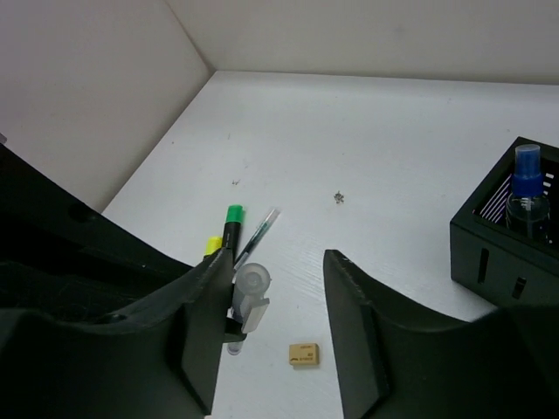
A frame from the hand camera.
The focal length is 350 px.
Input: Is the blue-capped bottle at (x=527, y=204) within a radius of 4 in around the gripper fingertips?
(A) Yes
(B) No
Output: (B)
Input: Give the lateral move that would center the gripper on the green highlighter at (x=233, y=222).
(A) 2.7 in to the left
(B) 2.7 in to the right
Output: (A)
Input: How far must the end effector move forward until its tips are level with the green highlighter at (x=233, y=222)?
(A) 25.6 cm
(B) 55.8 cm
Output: (A)
